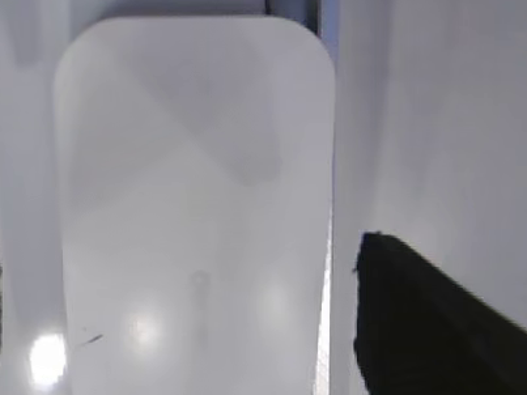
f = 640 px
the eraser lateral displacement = 0.4 centimetres to the right
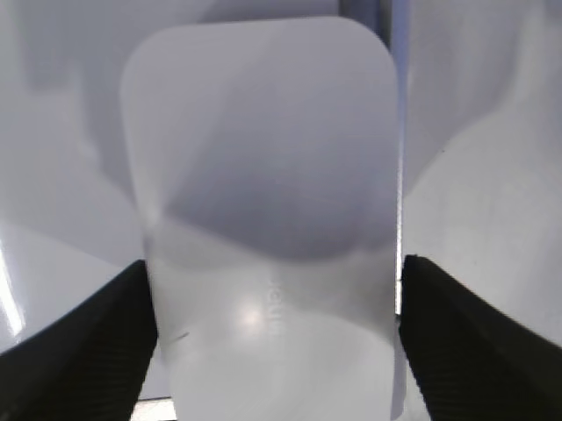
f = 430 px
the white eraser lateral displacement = 0.3 centimetres to the left
